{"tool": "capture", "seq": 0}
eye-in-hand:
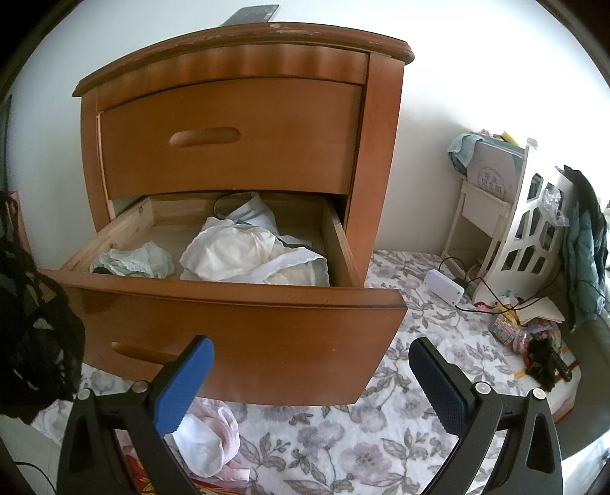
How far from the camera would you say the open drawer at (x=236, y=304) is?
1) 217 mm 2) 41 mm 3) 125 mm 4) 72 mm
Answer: 3
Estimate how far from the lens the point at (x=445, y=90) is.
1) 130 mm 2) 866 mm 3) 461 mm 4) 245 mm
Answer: 3
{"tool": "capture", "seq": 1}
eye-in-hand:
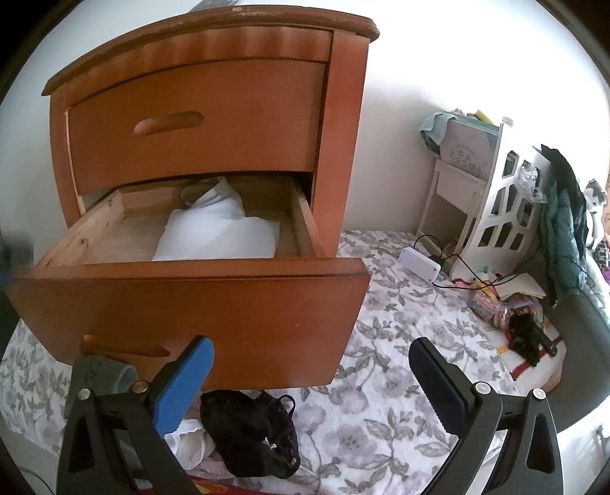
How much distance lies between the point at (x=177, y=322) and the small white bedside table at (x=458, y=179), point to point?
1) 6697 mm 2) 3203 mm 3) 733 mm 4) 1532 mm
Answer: 3
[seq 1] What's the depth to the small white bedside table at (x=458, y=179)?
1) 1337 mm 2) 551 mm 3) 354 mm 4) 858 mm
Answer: 2
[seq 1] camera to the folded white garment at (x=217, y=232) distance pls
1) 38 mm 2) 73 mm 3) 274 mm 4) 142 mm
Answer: 3
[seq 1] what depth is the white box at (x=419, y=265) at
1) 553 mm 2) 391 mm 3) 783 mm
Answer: 1
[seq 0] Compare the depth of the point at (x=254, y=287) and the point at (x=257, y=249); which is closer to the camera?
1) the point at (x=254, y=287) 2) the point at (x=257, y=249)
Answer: 1
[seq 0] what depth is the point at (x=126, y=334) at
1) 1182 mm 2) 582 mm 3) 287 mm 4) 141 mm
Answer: 4
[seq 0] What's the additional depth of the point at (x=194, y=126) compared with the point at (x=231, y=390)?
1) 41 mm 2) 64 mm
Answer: 1
